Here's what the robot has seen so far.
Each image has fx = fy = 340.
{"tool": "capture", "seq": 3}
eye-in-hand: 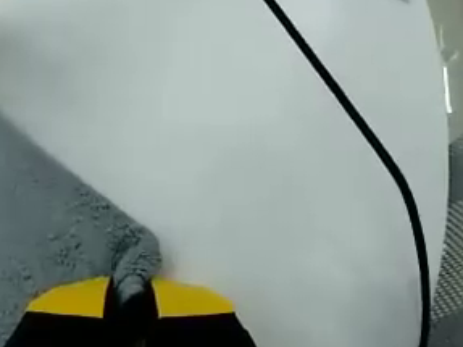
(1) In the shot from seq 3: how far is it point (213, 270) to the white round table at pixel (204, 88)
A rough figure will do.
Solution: 12 centimeters
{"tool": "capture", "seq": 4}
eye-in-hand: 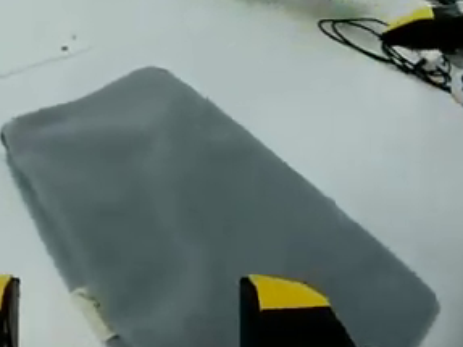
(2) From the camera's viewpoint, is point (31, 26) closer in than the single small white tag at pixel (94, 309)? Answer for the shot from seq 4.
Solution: no
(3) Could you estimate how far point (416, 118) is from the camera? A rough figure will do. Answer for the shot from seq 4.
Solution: 45 centimeters
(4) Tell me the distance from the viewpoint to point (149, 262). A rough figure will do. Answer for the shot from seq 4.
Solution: 21 centimeters
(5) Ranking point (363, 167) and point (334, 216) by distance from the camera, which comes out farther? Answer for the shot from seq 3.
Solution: point (363, 167)
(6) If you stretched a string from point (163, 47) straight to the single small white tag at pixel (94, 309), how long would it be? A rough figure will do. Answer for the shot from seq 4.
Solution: 35 centimeters
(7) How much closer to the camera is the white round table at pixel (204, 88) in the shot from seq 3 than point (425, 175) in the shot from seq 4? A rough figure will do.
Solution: 15 centimeters
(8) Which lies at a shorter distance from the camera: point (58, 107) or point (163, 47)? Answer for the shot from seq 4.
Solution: point (58, 107)
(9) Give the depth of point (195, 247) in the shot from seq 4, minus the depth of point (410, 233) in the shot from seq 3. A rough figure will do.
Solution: 5 centimeters
